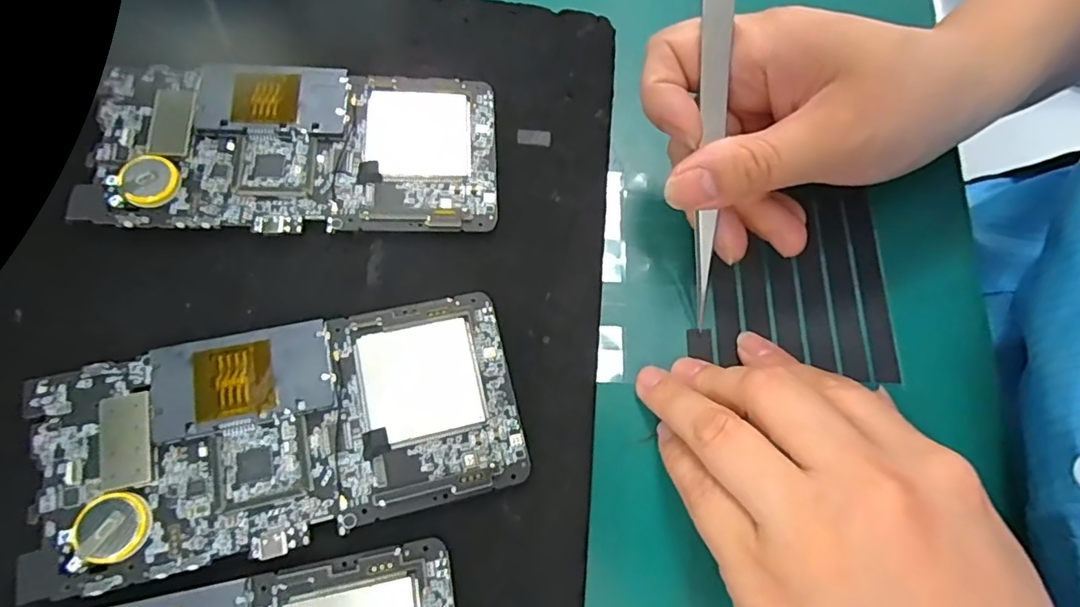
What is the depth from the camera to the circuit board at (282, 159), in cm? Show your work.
Edge pixels: (90, 151), (495, 167)
Physical span parallel to the image plane ~ 16.5 cm
Span in the image = sqrt((495 - 90)**2 + (167 - 151)**2) = 405 px
Focal length ~ 550 px
Distance = focal length * physical span / span in the image = 550 * 16.5 / 405 = 22.4 cm
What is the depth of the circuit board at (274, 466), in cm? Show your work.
Edge pixels: (32, 502), (516, 398)
Physical span parallel to the image plane ~ 17.0 cm
Span in the image = sqrt((516 - 32)**2 + (502 - 398)**2) = 495 px
Distance = focal length * physical span / span in the image = 550 * 17.0 / 495 = 18.9 cm
